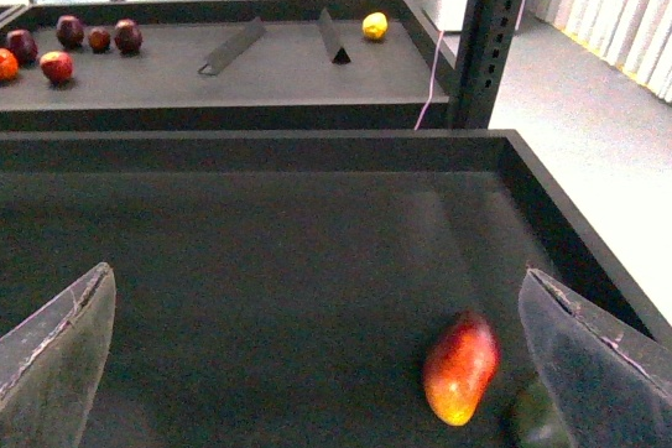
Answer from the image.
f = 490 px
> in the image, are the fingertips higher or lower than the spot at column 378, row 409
Higher.
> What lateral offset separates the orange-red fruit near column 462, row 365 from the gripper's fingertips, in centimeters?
Right 17.0 cm.
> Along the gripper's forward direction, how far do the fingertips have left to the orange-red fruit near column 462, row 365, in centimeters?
24.0 cm.
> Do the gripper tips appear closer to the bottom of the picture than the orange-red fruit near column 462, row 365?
No.
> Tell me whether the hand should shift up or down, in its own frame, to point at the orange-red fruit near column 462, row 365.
Down.
